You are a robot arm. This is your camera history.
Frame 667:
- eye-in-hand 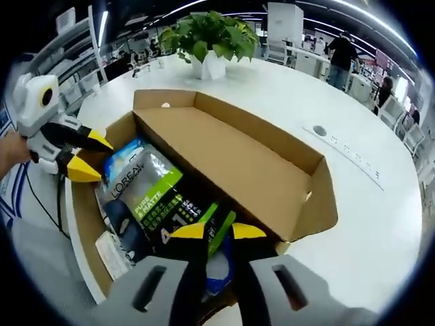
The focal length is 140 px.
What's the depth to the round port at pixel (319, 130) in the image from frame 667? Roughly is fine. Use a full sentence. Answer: From the lens, the round port at pixel (319, 130) in the image from frame 667 is about 11 inches away.
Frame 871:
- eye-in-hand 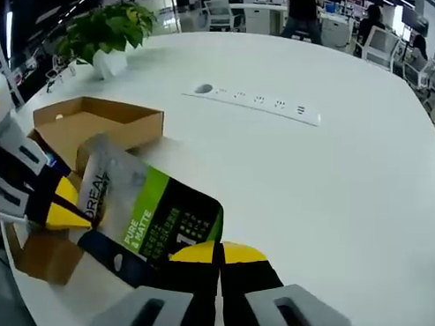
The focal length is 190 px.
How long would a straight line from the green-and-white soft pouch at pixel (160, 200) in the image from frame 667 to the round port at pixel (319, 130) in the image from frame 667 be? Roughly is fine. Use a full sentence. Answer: The distance of the green-and-white soft pouch at pixel (160, 200) in the image from frame 667 from the round port at pixel (319, 130) in the image from frame 667 is about 15 inches.
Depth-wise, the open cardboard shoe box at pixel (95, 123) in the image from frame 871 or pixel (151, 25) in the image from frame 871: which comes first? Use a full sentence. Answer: Of the two, the open cardboard shoe box at pixel (95, 123) in the image from frame 871 and pixel (151, 25) in the image from frame 871, the one nearest the camera is the open cardboard shoe box at pixel (95, 123) in the image from frame 871.
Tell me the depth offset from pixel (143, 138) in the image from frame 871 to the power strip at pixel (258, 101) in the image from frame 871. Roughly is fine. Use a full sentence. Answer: Relative to pixel (143, 138) in the image from frame 871, the power strip at pixel (258, 101) in the image from frame 871 is further back by 4 inches.
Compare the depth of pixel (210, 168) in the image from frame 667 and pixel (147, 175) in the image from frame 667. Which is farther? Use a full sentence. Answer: Between pixel (147, 175) in the image from frame 667 and pixel (210, 168) in the image from frame 667, the one that lies farther from the camera is pixel (147, 175) in the image from frame 667.
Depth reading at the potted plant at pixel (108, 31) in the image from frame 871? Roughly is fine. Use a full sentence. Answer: From the lens, the potted plant at pixel (108, 31) in the image from frame 871 is about 16 inches away.
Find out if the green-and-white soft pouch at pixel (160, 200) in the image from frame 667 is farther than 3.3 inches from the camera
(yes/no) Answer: Yes.
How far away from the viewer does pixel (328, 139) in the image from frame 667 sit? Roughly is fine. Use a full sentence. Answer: Pixel (328, 139) in the image from frame 667 has a depth from the camera of 11 inches.
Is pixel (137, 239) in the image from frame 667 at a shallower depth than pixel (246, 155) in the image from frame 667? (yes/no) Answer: Yes.
